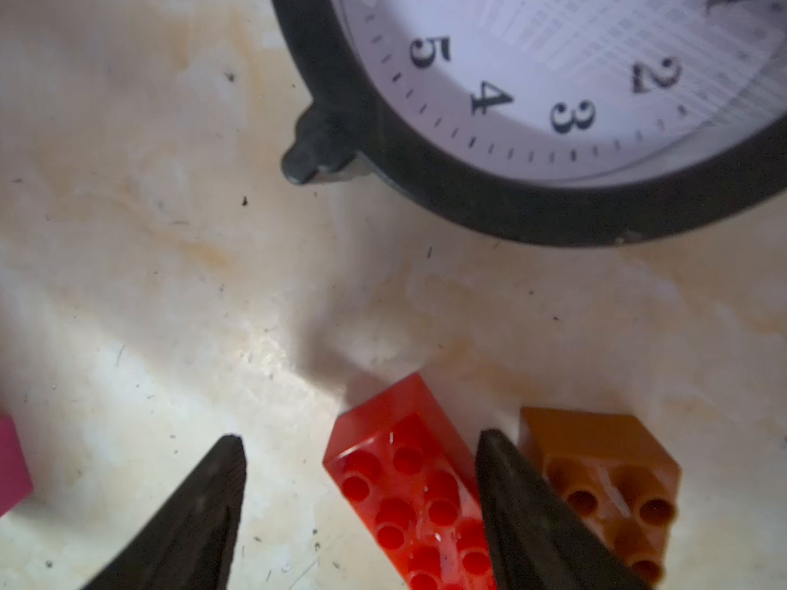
If the brown brick @ (606, 474) were exchanged with the long red brick @ (407, 486), would the brown brick @ (606, 474) have to travel rightward in the camera's view?
no

Sweeping your eyes left to right across the picture, which one do you see second, the brown brick @ (606, 474) or the long red brick @ (407, 486)?
the brown brick

